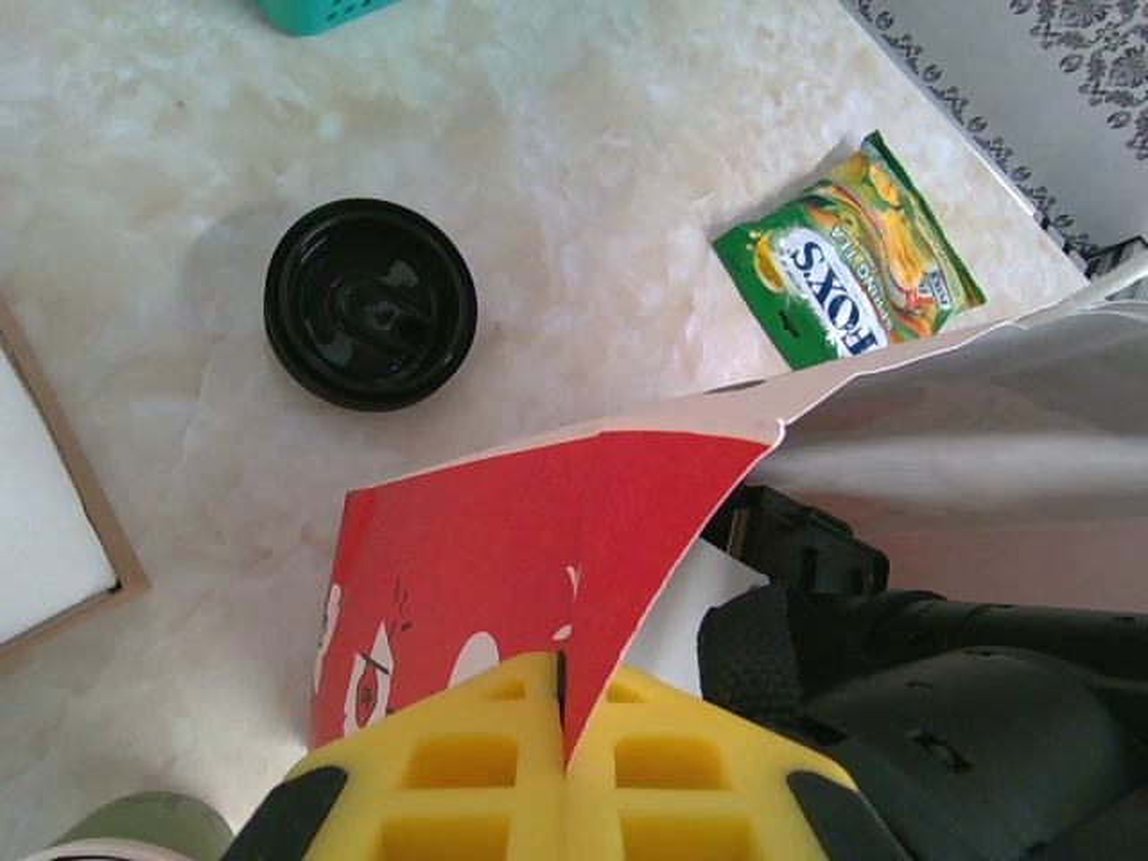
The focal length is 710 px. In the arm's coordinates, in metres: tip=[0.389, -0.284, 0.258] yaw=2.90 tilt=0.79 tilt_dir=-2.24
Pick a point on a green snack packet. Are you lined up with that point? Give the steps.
Green snack packet: at (847, 269)
Where the gripper would land if lowered vertically: (354, 637)
Error right in the image ≈ 0.261 m
Error up in the image ≈ 0.210 m
Image right, in the arm's axes = (cos(yaw), sin(yaw)) = (cos(2.90), sin(2.90)) = (-0.971, 0.239)
Image up, in the arm's axes = (-sin(yaw), cos(yaw)) = (-0.239, -0.971)
Move = error right · image right + error up · image up = 0.261 · (-0.971, 0.239) + 0.210 · (-0.239, -0.971) = (-0.304, -0.142) m
New position = tip + move = (0.389, -0.284) + (-0.304, -0.142) = (0.085, -0.426) m
Distance to move = √((-0.304)² + (-0.142)²) = 0.336 m
Lined up (within 0.02 m)? 0.336 ≥ 0.02, so no
